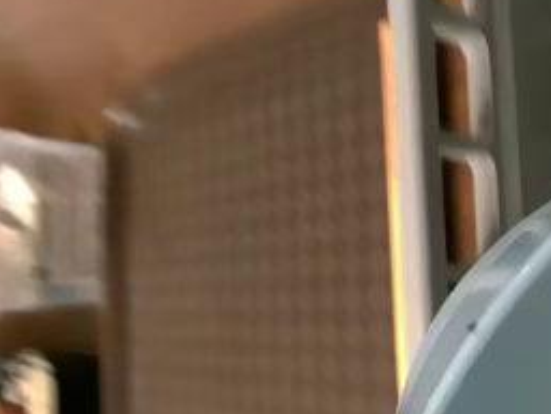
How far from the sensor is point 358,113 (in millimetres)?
349

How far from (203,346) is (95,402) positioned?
0.473 ft

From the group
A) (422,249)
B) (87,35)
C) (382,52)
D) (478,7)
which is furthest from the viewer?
(87,35)

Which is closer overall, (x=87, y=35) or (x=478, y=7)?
(x=478, y=7)

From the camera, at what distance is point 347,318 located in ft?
1.136

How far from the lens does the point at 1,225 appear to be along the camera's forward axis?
1.866 feet

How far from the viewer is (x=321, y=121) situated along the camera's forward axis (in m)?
0.370

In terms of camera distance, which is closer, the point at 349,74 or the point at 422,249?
the point at 422,249

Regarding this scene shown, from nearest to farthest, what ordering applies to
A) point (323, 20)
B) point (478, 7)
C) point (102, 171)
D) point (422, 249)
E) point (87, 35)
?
point (422, 249) < point (478, 7) < point (323, 20) < point (102, 171) < point (87, 35)

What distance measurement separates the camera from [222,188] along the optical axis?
43.5 centimetres

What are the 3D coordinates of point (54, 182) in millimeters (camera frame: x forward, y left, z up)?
(511, 150, 16)

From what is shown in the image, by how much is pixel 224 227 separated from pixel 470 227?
0.241 metres

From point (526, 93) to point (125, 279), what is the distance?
362 mm

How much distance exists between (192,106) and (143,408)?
21.2cm

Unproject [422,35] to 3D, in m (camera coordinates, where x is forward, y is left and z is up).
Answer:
(0.204, -0.044, 0.050)

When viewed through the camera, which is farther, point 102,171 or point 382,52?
point 102,171

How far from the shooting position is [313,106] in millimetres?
375

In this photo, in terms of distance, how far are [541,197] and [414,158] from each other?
0.058m

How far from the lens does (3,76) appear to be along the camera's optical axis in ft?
2.415

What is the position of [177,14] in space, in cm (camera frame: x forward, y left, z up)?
(48.9, 6.3, 12.8)

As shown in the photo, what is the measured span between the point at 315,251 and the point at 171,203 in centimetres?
14.6

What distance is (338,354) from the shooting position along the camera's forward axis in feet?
1.149

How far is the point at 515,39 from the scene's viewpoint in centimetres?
22.9
